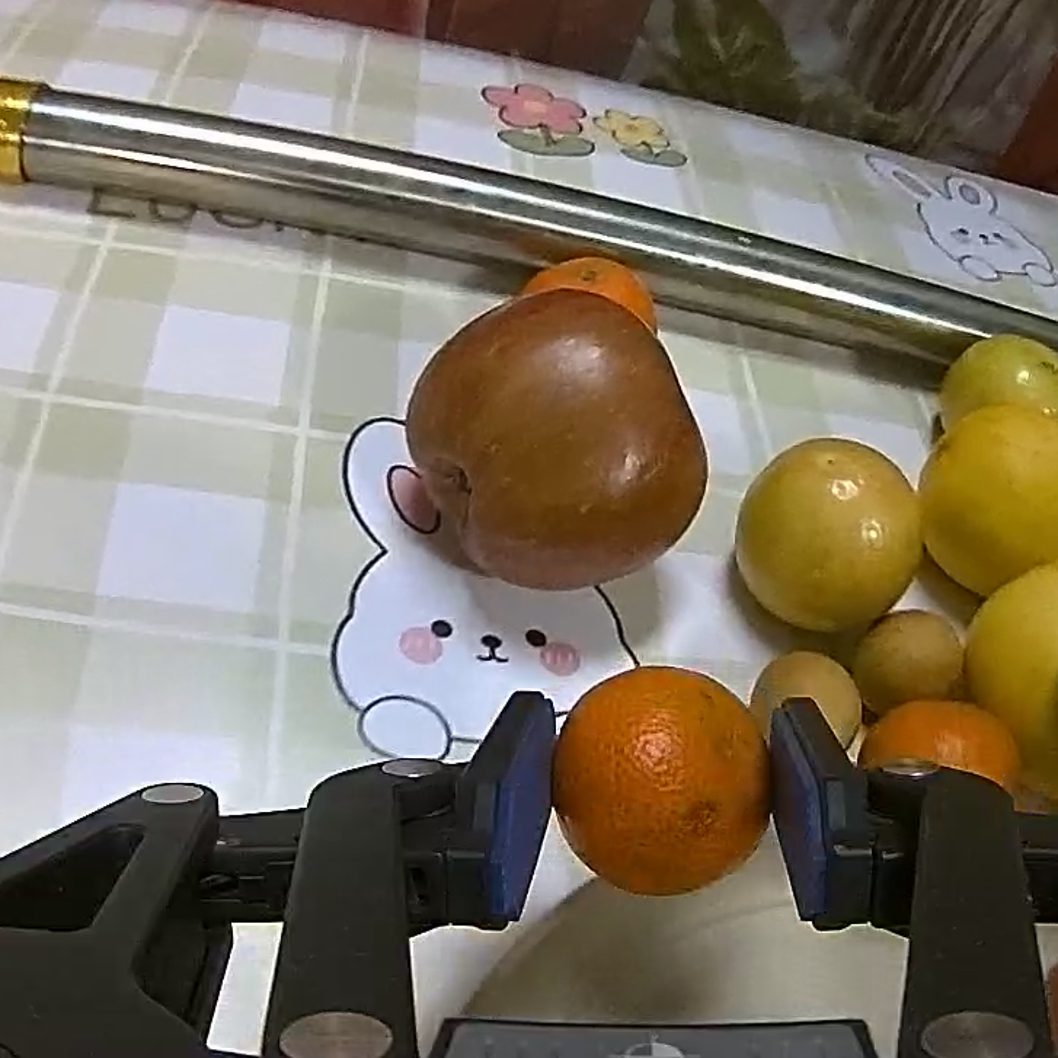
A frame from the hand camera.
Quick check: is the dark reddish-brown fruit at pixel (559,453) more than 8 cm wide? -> no
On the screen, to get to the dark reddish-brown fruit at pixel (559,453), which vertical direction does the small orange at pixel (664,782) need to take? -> up
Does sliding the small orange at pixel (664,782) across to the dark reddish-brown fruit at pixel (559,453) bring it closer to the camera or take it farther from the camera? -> farther
